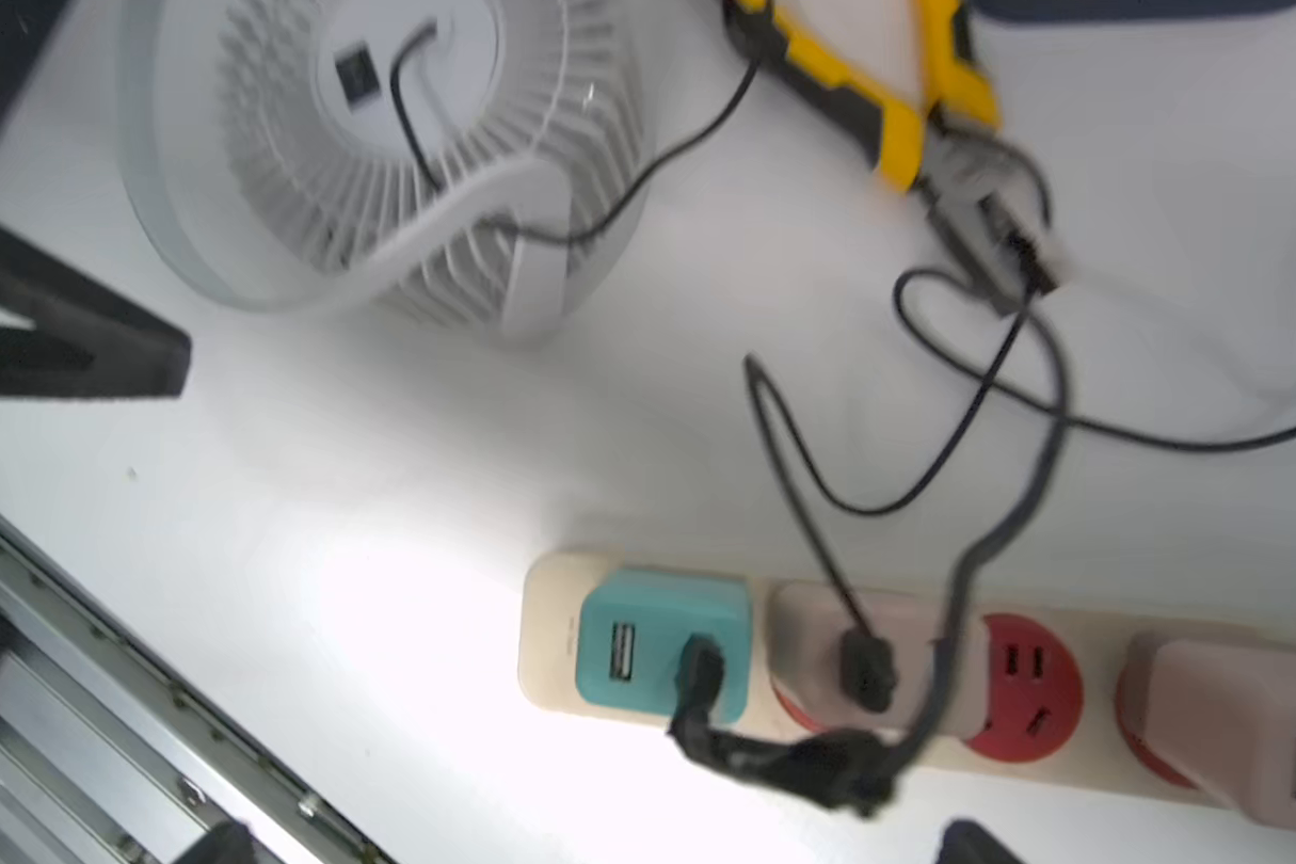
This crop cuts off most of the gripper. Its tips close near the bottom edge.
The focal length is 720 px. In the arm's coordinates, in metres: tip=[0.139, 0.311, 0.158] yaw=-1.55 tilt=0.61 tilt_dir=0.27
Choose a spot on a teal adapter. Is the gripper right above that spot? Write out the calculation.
Teal adapter: pixel (665, 648)
Spot straight below the gripper: (649, 722)
Error right in the image ≈ 0.004 m
Error up in the image ≈ 0.016 m
Image right, in the arm's axes = (cos(yaw), sin(yaw)) = (cos(-1.55), sin(-1.55)) = (0.021, -1.000)
Image up, in the arm's axes = (-sin(yaw), cos(yaw)) = (1.000, 0.021)
Move = error right × image right + error up × image up = 0.004 × (0.021, -1.000) + 0.016 × (1.000, 0.021) = (0.016, -0.004) m
Target = tip + move = (0.139, 0.311) + (0.016, -0.004) = (0.155, 0.307) m
Length of the move = √(0.016² + (-0.004)²) = 0.016 m
Lined up (within 0.02 m)? 0.016 < 0.02, so yes
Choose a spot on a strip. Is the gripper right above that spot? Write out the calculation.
Strip: pixel (1023, 692)
Spot straight below the gripper: (649, 722)
Error right in the image ≈ 0.097 m
Error up in the image ≈ 0.002 m
Image right, in the arm's axes = (cos(yaw), sin(yaw)) = (cos(-1.55), sin(-1.55)) = (0.021, -1.000)
Image up, in the arm's axes = (-sin(yaw), cos(yaw)) = (1.000, 0.021)
Move = error right × image right + error up × image up = 0.097 × (0.021, -1.000) + 0.002 × (1.000, 0.021) = (0.004, -0.097) m
Target = tip + move = (0.139, 0.311) + (0.004, -0.097) = (0.143, 0.214) m
Length of the move = √(0.004² + (-0.097)²) = 0.097 m
Lined up (within 0.02 m)? 0.097 ≥ 0.02, so no
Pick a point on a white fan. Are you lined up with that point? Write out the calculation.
White fan: pixel (382, 82)
Spot straight below the gripper: (649, 722)
Error right in the image ≈ -0.076 m
Error up in the image ≈ 0.160 m
Image right, in the arm's axes = (cos(yaw), sin(yaw)) = (cos(-1.55), sin(-1.55)) = (0.021, -1.000)
Image up, in the arm's axes = (-sin(yaw), cos(yaw)) = (1.000, 0.021)
Move = error right × image right + error up × image up = -0.076 × (0.021, -1.000) + 0.160 × (1.000, 0.021) = (0.158, 0.079) m
Target = tip + move = (0.139, 0.311) + (0.158, 0.079) = (0.297, 0.390) m
Length of the move = √(0.158² + 0.079²) = 0.177 m
Lined up (within 0.02 m)? 0.177 ≥ 0.02, so no
